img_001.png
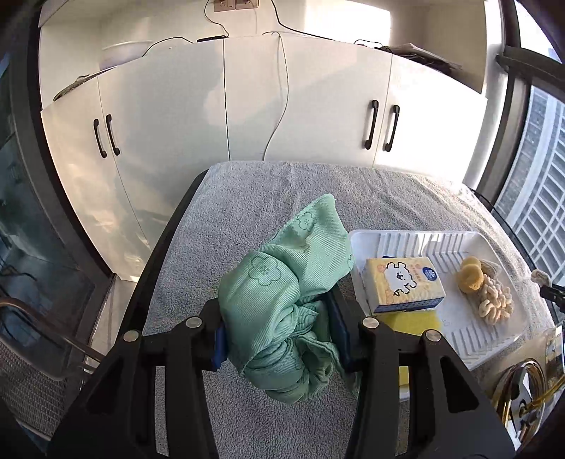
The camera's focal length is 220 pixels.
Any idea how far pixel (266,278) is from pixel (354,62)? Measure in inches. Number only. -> 19.7
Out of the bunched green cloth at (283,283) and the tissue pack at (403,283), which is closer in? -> bunched green cloth
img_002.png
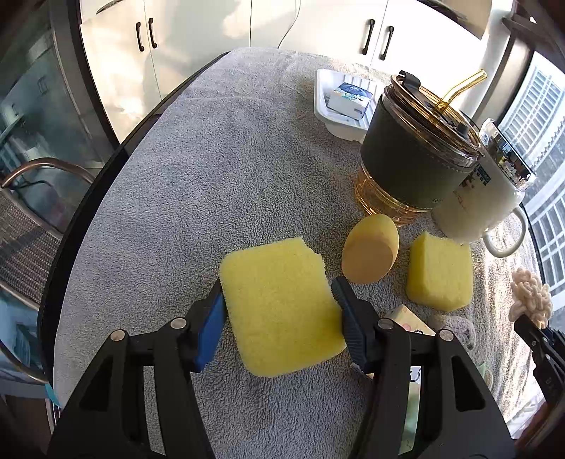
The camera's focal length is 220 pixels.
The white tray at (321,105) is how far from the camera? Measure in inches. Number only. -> 8.9
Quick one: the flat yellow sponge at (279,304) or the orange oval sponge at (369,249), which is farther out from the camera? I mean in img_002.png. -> orange oval sponge
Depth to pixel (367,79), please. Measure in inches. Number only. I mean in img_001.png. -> 15.3
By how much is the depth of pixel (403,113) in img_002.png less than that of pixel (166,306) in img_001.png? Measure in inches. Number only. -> 3.7
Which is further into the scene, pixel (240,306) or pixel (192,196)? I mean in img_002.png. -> pixel (192,196)
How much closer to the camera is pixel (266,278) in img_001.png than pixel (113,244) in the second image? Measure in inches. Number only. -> 2.5
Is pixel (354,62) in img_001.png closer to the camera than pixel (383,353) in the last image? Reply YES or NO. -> NO
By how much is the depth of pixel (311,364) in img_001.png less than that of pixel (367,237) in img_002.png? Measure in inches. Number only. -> 1.8
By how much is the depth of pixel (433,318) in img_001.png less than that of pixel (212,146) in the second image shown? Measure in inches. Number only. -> 2.8
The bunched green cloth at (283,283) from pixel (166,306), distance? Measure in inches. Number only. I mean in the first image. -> 6.8
